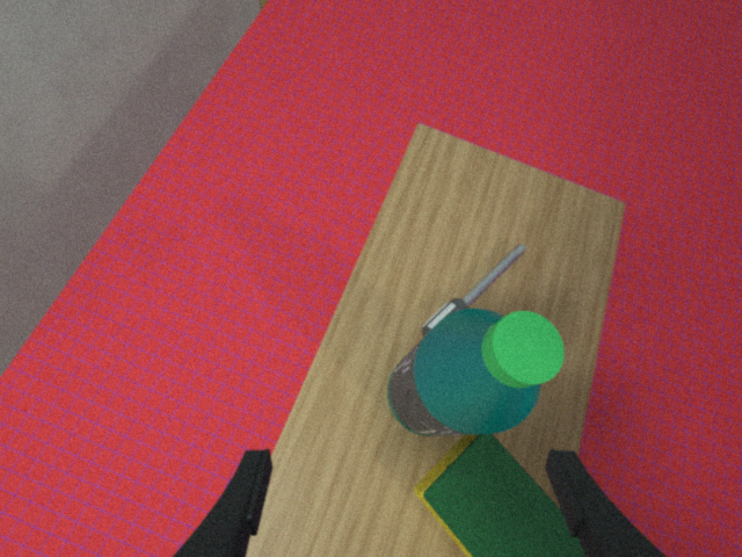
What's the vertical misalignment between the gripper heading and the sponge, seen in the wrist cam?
15.6 centimetres down
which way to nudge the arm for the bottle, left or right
right
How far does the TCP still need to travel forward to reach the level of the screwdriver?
about 22.5 centimetres
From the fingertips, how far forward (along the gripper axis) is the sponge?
about 8.7 centimetres
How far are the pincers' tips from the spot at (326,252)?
about 26.3 centimetres
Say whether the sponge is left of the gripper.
no
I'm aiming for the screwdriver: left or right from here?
right
